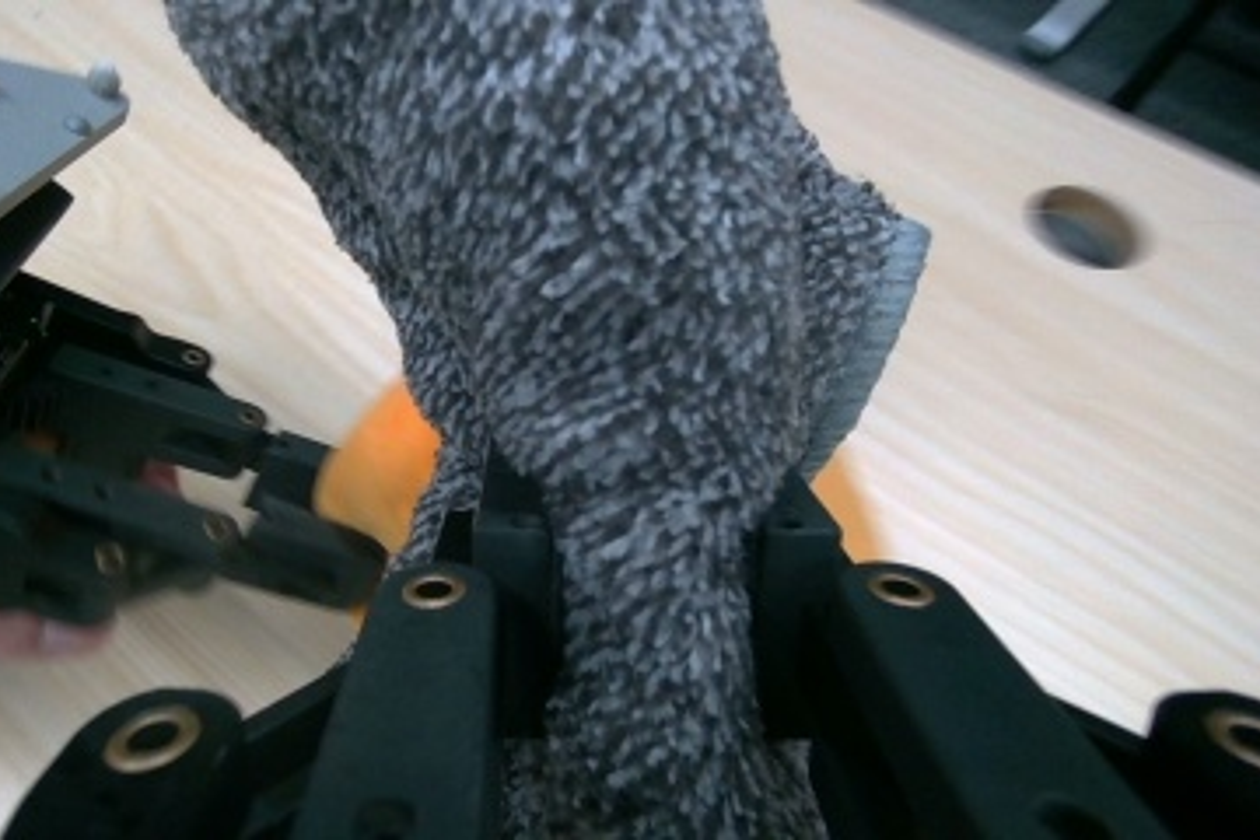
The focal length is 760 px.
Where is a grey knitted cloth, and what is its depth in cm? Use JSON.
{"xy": [603, 229], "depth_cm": 7.1}
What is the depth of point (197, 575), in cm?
16.9
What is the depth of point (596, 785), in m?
0.076
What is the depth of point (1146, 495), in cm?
27.5
